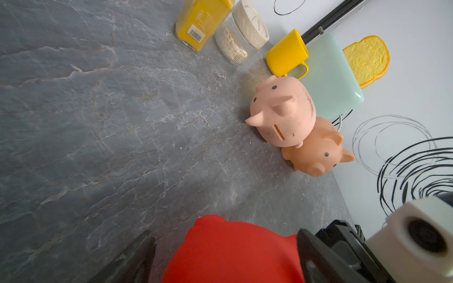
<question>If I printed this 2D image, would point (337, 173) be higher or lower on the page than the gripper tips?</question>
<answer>higher</answer>
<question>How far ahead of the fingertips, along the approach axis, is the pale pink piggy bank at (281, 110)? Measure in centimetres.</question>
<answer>16.4 centimetres</answer>
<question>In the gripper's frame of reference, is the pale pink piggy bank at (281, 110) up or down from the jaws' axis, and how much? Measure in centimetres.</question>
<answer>up: 2.3 centimetres</answer>
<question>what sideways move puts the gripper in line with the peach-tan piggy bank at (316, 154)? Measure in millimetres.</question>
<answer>right: 167 millimetres</answer>
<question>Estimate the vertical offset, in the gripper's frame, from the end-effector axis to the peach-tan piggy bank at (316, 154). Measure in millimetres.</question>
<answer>down: 60 millimetres</answer>
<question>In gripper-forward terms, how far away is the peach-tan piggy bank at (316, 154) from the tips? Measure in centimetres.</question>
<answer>18.8 centimetres</answer>
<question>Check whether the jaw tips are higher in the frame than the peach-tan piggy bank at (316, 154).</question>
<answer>no</answer>
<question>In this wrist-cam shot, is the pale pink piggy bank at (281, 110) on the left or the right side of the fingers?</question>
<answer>right</answer>
